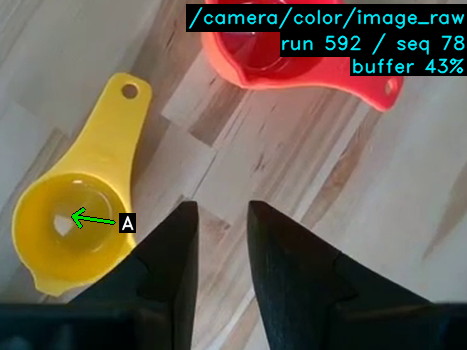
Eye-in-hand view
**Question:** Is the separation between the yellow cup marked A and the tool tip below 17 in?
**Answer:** yes

